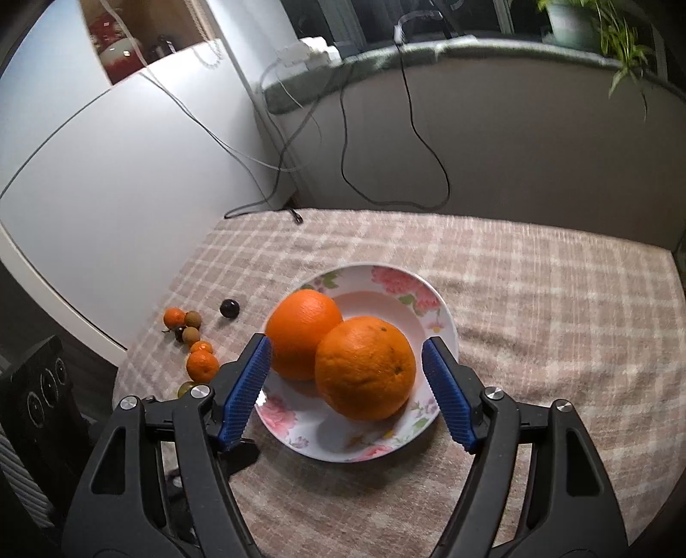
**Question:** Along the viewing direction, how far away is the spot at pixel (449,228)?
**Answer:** 11.5 in.

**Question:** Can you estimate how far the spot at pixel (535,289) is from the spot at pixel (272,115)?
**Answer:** 25.8 in.

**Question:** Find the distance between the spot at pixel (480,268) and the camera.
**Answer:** 9.6 in.

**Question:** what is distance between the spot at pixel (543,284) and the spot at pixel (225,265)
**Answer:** 17.0 in.

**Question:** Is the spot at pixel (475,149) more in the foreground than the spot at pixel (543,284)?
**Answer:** No.

